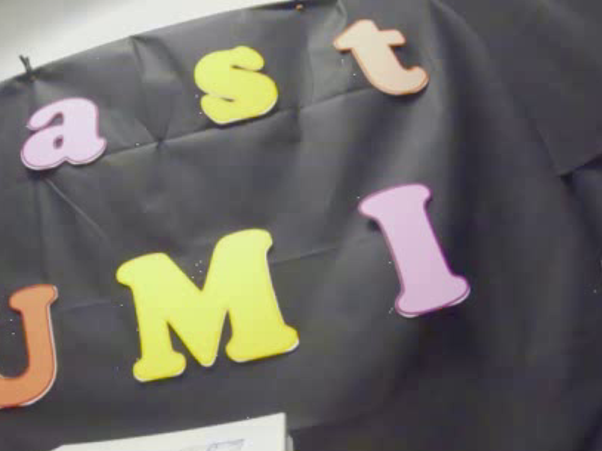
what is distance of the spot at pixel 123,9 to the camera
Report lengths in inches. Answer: Approx. 64.1 in
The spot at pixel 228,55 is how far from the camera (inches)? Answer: Approx. 47.3 in
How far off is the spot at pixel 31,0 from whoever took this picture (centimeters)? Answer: Approx. 172.6 cm
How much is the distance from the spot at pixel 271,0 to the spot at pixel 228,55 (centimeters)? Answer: Approx. 30.2 cm
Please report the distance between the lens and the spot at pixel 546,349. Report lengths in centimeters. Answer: Approx. 93.6 cm
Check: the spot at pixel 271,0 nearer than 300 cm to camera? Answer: Yep
